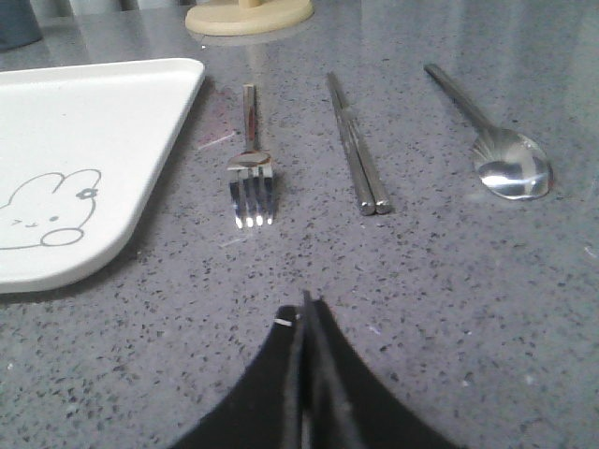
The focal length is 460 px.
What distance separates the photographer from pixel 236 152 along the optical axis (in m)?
0.282

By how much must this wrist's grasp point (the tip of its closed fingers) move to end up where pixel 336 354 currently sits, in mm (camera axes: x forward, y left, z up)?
(-29, -5, 5)

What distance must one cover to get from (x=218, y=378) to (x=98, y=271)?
84 millimetres

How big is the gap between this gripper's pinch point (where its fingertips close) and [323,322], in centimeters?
1.8

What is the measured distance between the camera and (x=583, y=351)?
0.152 meters

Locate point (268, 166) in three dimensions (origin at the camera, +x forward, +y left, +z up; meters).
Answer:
(0.227, 0.014, 0.023)

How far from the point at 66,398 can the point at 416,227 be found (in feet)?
0.501

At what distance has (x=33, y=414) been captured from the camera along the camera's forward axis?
0.499 feet

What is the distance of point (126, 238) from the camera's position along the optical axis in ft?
0.681

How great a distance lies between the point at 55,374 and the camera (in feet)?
0.537

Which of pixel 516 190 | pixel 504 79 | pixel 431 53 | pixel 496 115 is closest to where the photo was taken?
pixel 516 190

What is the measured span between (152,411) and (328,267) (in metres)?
0.085

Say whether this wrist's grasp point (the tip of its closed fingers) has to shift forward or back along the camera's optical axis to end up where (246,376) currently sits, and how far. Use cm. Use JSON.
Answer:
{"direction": "back", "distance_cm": 3.6}

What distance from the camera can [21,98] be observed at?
38.3 cm

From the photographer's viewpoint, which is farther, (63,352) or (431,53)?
(431,53)

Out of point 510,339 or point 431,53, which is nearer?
point 510,339

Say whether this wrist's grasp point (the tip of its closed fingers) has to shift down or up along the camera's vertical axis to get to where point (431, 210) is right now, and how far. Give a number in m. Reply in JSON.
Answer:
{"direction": "up", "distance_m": 0.034}

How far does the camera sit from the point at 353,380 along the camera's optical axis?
0.257 feet

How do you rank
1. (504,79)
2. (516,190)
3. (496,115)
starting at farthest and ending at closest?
(504,79), (496,115), (516,190)

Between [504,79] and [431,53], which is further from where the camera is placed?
[431,53]

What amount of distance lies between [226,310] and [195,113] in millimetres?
195

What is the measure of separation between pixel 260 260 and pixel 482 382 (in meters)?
0.098

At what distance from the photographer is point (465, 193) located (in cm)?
22.9

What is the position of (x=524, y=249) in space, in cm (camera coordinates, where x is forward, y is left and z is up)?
(19.3, -9.5, -1.5)

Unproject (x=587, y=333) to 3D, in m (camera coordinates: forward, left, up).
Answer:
(0.158, -0.099, -0.041)

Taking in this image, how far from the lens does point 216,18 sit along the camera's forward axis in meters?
0.506

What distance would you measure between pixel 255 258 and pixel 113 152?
14.5cm
